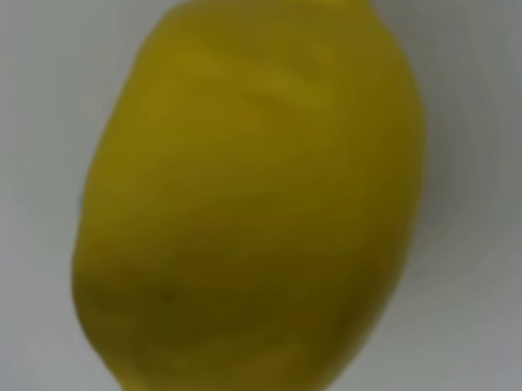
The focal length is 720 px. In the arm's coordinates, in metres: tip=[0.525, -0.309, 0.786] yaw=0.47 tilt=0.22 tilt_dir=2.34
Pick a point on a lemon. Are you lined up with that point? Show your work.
Lemon: at (245, 207)
Going straight down, the gripper lands at: (264, 362)
Offset right in the image ≈ -0.003 m
Offset up in the image ≈ 0.025 m
Image right, in the arm's axes = (cos(yaw), sin(yaw)) = (cos(0.47), sin(0.47)) = (0.892, 0.453)
Image up, in the arm's axes = (-sin(yaw), cos(yaw)) = (-0.453, 0.892)
Move = offset right * image right + offset up * image up = -0.003 * (0.892, 0.453) + 0.025 * (-0.453, 0.892) = (-0.014, 0.021) m
Target = tip + move = (0.525, -0.309) + (-0.014, 0.021) = (0.511, -0.288) m
Distance to move = sqrt((-0.014)^2 + 0.021^2) = 0.025 m
Lined up (within 0.02 m)? 0.025 >= 0.02, so no
